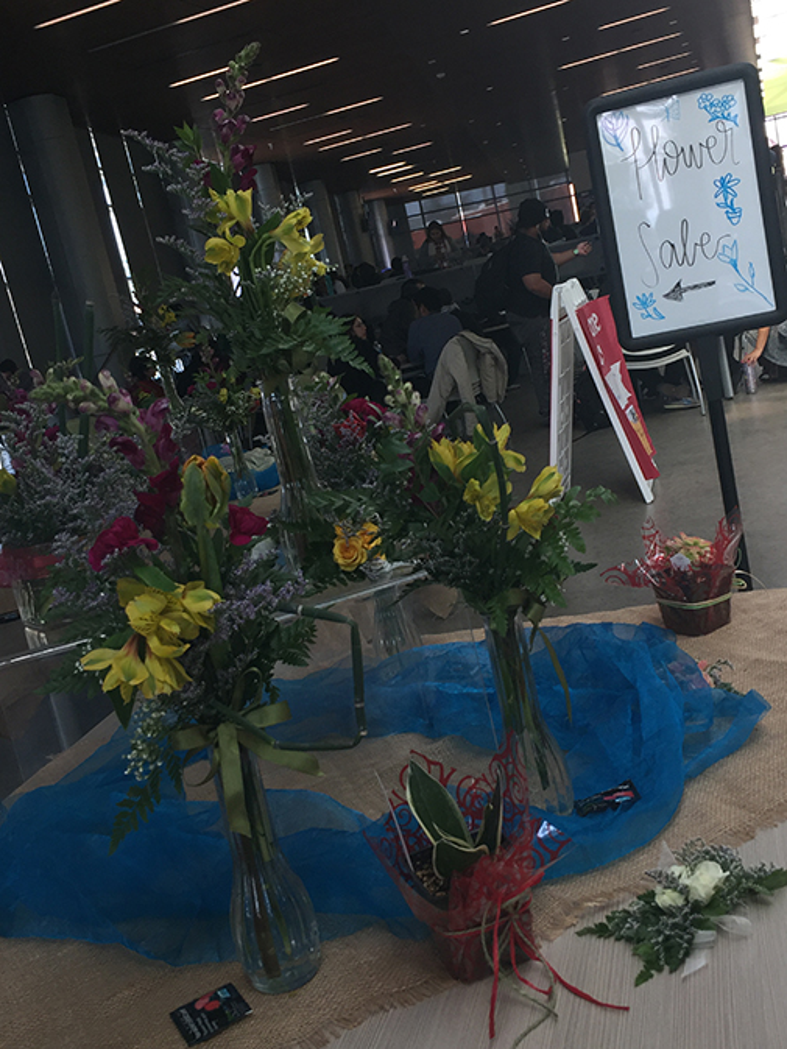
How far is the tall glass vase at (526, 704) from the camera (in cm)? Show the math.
Endpoints: (499, 630), (555, 813)
Physical size ≈ 25.2 cm
Apparent size = sqrt((555 - 499)^2 + (813 - 630)^2) = 191 px
Focal length ≈ 970 px
Distance from the camera = focal length * physical size / apparent size = 970 * 25.2 / 191 = 128.0 cm
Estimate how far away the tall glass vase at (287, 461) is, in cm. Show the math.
Endpoints: (273, 380), (300, 566)
Physical size ≈ 32.6 cm
Apparent size = sqrt((300 - 273)^2 + (566 - 380)^2) = 188 px
Distance from the camera = focal length * physical size / apparent size = 970 * 32.6 / 188 = 168.2 cm
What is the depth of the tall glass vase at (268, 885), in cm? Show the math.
Endpoints: (243, 747), (302, 986)
Physical size ≈ 26.4 cm
Apparent size = sqrt((302 - 243)^2 + (986 - 747)^2) = 246 px
Distance from the camera = focal length * physical size / apparent size = 970 * 26.4 / 246 = 104.1 cm
